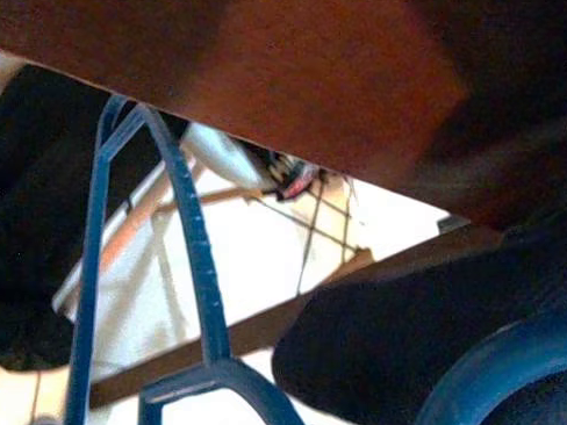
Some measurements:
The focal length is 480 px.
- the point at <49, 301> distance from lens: 63.1 cm
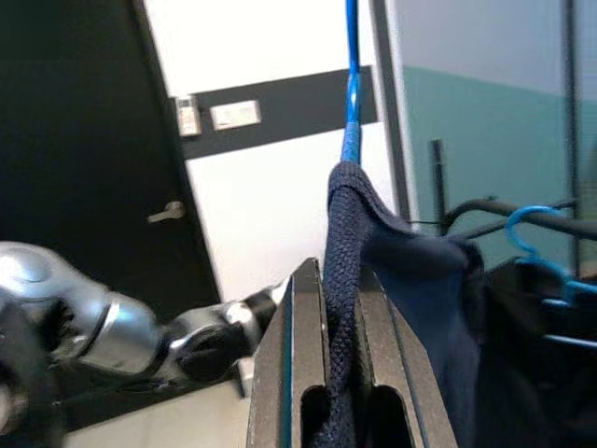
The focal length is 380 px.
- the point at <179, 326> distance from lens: 37.4 cm
